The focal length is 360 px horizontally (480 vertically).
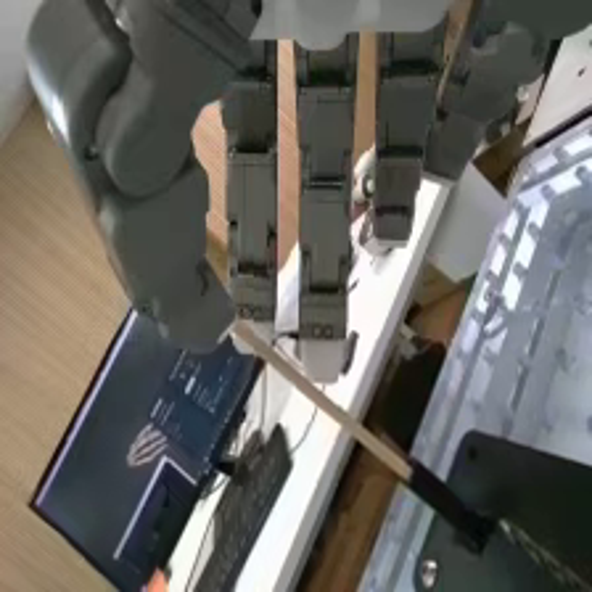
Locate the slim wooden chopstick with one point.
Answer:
(315, 395)

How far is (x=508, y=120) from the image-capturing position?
1.821m

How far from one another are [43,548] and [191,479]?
83.97 inches

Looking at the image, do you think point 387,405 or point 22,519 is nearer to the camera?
point 387,405

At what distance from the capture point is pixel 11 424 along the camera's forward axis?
227.1 cm

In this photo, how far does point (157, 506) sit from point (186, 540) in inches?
13.90

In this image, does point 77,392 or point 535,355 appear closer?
point 535,355

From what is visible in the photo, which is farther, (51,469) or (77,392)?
(77,392)

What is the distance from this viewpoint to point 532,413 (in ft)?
0.617

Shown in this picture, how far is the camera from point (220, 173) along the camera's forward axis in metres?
2.526

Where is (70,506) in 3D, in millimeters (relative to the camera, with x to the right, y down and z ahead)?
(-526, 365, 822)

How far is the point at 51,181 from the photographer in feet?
7.950

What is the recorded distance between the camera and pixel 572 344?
0.186 m

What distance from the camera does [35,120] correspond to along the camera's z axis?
2403mm

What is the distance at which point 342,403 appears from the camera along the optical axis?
1.890 feet

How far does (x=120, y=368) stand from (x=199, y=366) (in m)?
0.187

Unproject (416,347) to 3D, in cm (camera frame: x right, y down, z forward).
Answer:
(33.5, 11.5, 104.3)

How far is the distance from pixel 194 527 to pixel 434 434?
3.456 ft
